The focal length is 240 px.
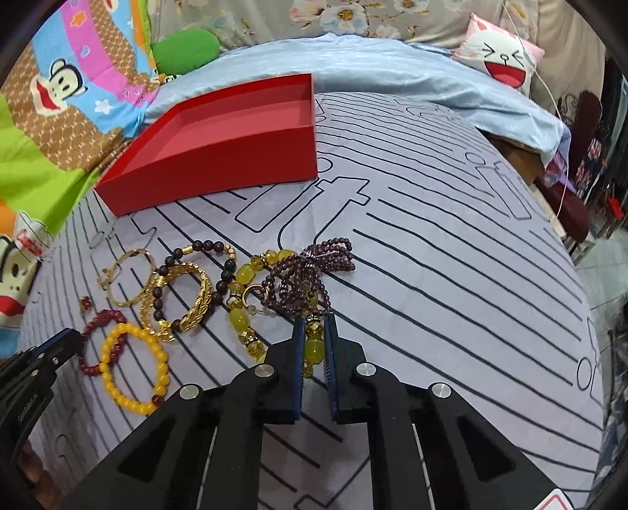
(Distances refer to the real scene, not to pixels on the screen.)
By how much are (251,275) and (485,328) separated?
0.149 meters

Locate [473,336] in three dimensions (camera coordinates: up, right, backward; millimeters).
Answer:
(-42, 91, -114)

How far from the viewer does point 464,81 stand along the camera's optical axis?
360 mm

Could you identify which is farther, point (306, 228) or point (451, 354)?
point (306, 228)

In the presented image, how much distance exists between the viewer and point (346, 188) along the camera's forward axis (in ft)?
0.622

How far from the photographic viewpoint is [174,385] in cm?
11.4

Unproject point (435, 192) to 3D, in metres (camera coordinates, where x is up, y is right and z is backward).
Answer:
(0.059, 0.100, -0.179)

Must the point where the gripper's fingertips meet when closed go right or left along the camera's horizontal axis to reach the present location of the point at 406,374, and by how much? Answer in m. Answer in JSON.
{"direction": "right", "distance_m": 0.045}

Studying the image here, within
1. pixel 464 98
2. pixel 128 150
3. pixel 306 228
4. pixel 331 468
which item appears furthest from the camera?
pixel 464 98

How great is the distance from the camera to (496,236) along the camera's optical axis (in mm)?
149

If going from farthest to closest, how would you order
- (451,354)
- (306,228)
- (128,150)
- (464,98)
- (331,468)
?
(464,98) > (128,150) > (306,228) > (451,354) > (331,468)

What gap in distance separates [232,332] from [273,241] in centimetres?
6.8

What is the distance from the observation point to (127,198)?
18.9 cm

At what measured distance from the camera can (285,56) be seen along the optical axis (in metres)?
0.526

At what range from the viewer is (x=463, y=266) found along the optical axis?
14.0 cm

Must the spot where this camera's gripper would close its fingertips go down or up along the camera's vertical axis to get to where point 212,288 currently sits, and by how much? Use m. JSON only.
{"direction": "up", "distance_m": 0.021}

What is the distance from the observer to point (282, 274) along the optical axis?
0.478 feet

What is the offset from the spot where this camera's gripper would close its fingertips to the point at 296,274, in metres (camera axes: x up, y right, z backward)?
(0.031, -0.012, -0.010)

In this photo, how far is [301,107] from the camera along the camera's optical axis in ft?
1.011

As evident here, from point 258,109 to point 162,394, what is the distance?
386 millimetres

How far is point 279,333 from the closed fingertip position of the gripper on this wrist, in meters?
0.021

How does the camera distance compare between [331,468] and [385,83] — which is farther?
[385,83]

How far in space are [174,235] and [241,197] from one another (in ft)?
0.220

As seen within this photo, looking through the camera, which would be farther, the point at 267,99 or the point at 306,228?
the point at 267,99

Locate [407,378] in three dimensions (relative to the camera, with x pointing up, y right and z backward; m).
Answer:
(-0.059, 0.047, -0.108)

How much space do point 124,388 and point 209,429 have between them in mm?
111

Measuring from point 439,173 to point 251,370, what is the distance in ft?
0.717
